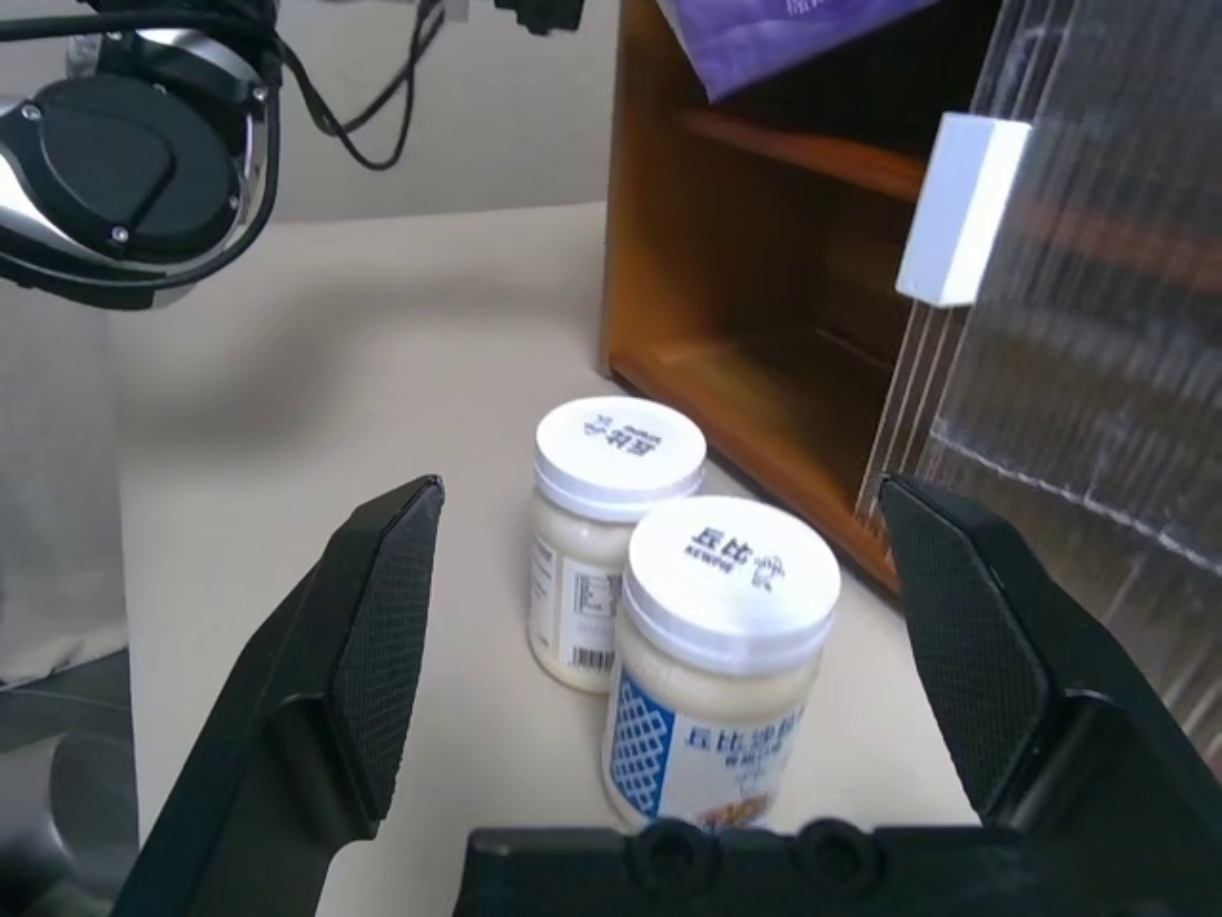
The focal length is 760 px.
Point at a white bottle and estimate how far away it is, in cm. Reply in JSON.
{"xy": [613, 457], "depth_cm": 23.5}
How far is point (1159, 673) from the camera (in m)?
0.225
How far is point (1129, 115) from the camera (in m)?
0.202
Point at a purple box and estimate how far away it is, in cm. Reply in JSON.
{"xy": [739, 42], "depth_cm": 28.3}
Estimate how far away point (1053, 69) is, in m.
0.215
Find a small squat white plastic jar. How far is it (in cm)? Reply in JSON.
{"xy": [732, 583], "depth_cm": 18.9}
